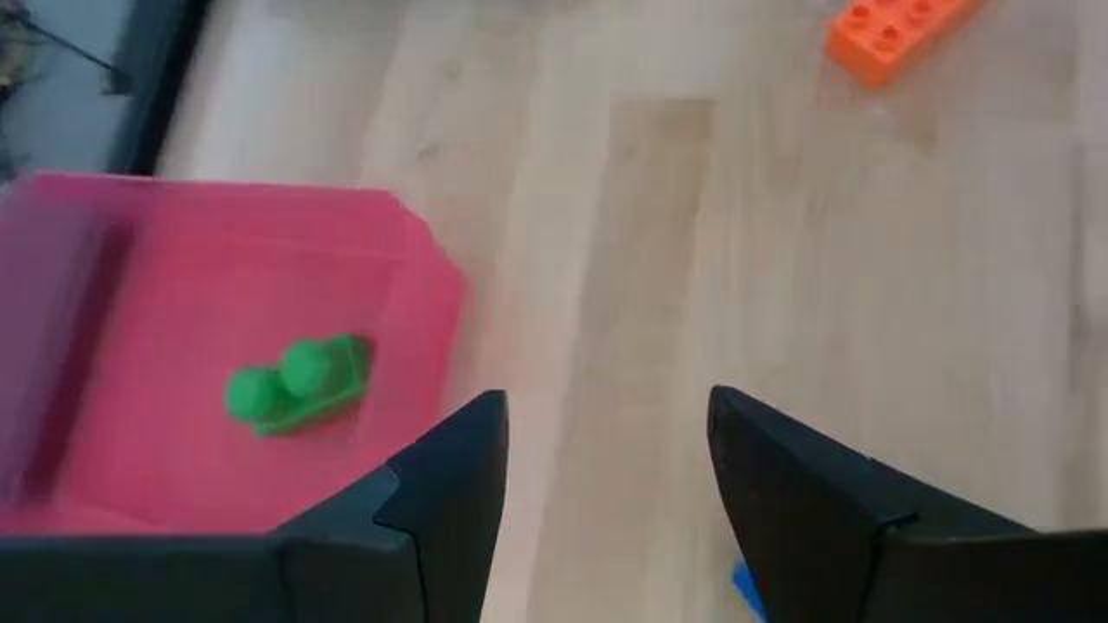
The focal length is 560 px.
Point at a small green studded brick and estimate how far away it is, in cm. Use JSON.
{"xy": [298, 391], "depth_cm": 26.1}
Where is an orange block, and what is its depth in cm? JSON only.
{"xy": [887, 32], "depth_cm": 22.9}
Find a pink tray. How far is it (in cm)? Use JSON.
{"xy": [267, 265], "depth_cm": 32.3}
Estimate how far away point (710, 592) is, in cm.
22.3
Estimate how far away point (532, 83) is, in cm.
29.7
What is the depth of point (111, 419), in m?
0.335
